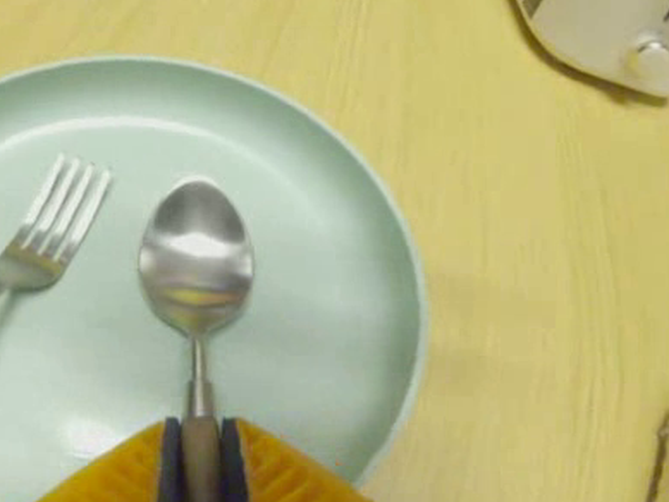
**Question:** I want to know how far the spot at [437, 341] is from the pale green plate at [301, 143].
**Answer:** 9.8 centimetres

**Question:** I want to know how far the spoon at [198, 262] is from the spot at [245, 275].
**Answer:** 1.6 centimetres

**Question:** I want to know how far the spot at [473, 227] is from the spot at [327, 195].
**Answer:** 7.2 centimetres

**Question:** I want to know how far the spot at [568, 212] is from the spot at [79, 214].
**Answer:** 21.9 centimetres

**Question:** How far back from the lens is the spoon at [198, 262]?
**Answer:** 17.4 centimetres

